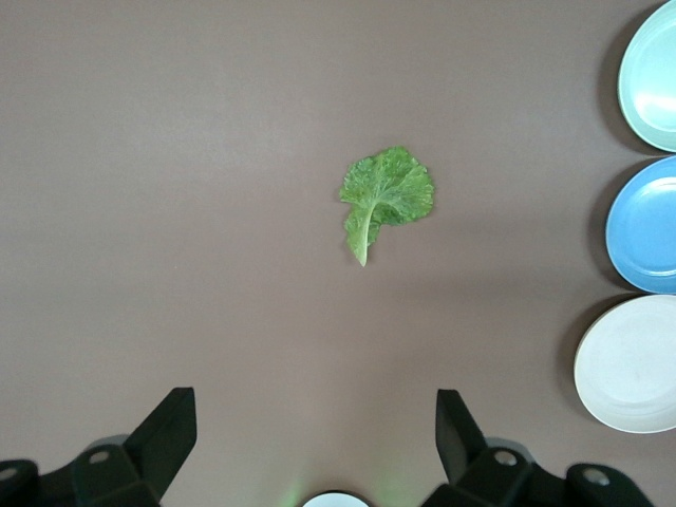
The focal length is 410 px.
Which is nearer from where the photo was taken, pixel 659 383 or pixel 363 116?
pixel 363 116

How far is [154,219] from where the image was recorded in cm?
61.4

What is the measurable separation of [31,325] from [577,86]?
900mm

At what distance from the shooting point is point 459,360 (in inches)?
25.31

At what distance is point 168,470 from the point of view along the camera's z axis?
12.8cm

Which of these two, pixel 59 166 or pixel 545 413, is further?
pixel 545 413

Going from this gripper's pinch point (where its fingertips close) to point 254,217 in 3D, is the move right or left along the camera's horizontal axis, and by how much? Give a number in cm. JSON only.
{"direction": "left", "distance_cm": 11.9}

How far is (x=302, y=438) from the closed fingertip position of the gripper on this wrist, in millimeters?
571

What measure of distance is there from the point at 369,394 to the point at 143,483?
0.604 meters

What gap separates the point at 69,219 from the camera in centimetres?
61.8

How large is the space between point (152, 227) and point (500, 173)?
1.703 ft

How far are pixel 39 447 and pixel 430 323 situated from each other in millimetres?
698

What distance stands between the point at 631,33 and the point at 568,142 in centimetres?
15.5

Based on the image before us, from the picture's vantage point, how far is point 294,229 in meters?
0.610

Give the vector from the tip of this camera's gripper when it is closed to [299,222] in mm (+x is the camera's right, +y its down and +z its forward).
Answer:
(-52, -115, 443)

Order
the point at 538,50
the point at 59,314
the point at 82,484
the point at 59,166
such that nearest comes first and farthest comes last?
the point at 82,484 < the point at 538,50 < the point at 59,166 < the point at 59,314

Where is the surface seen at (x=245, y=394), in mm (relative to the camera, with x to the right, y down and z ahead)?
(-157, 223, 668)

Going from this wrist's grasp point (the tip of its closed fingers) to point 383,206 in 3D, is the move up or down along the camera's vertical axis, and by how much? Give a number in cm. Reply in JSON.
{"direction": "up", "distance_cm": 13.6}

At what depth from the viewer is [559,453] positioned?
2.195ft

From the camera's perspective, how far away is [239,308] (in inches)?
25.13

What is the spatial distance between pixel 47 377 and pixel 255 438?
1.180 ft

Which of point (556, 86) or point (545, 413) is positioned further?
point (545, 413)

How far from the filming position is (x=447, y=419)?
0.435 feet

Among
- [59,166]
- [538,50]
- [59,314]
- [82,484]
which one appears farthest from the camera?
[59,314]

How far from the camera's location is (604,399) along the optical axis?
0.634 metres

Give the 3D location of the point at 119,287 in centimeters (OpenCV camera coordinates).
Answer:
(-34.7, 4.7, 63.8)

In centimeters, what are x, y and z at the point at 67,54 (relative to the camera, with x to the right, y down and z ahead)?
(-38.5, -28.6, 57.0)
